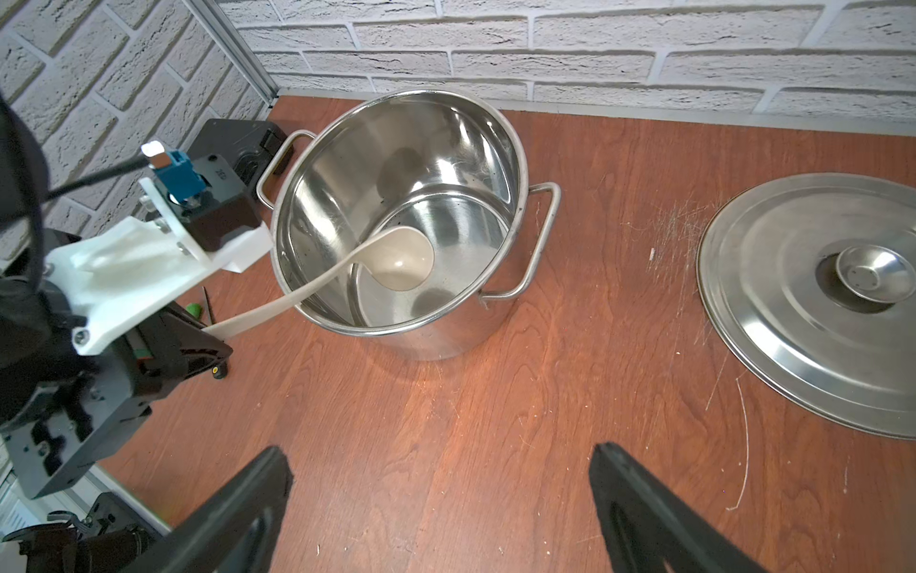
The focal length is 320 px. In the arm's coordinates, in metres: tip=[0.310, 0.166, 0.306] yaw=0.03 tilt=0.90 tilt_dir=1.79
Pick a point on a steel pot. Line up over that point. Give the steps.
Steel pot: pixel (418, 160)
Where the gripper would land: (504, 443)
Error right in the picture ≈ -0.089 m
Error up in the picture ≈ 0.326 m
Picture right, in the arm's axes = (cos(yaw), sin(yaw)) = (cos(0.03), sin(0.03)) = (1.000, 0.030)
Picture up, in the arm's axes = (-sin(yaw), cos(yaw)) = (-0.030, 1.000)
Move = error right × picture right + error up × picture up = -0.089 × (1.000, 0.030) + 0.326 × (-0.030, 1.000) = (-0.099, 0.323) m
New position = tip + move = (0.310, 0.166) + (-0.099, 0.323) = (0.211, 0.489) m
Distance to move = √((-0.099)² + 0.323²) = 0.338 m
Lined up to begin with (within 0.02 m)? 0.338 ≥ 0.02, so no
